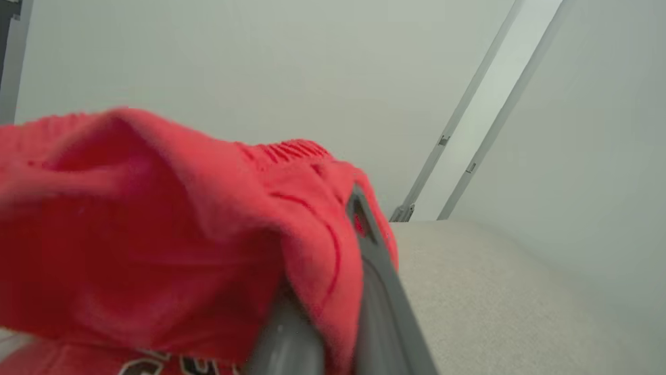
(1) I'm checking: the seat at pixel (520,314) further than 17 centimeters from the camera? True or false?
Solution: true
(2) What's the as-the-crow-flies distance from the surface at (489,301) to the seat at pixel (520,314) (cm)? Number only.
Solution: 4.4
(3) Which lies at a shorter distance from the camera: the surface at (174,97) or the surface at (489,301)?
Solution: surface at (489,301)
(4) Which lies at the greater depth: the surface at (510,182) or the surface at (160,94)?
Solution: surface at (510,182)
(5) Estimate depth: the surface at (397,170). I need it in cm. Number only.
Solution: 92.3
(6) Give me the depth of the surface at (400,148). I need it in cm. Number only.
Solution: 89.8
